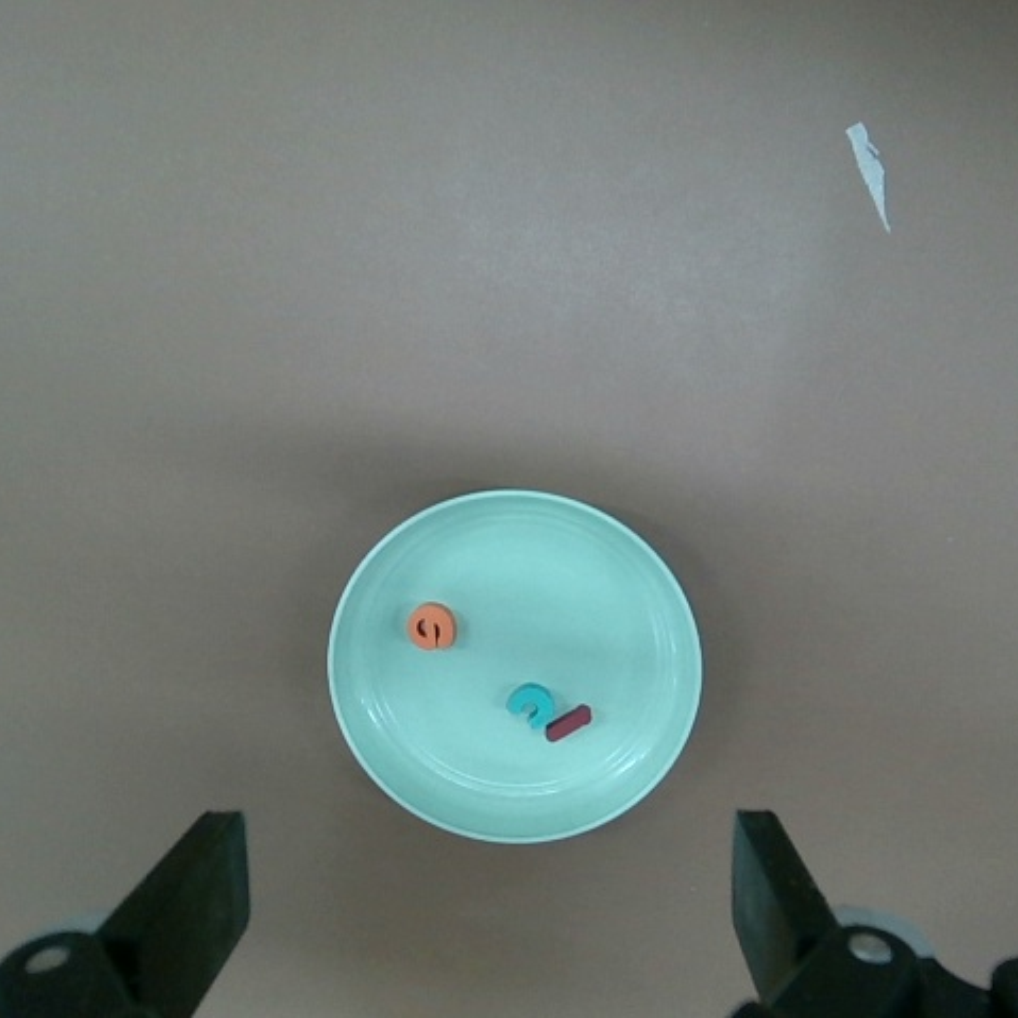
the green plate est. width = 8 in
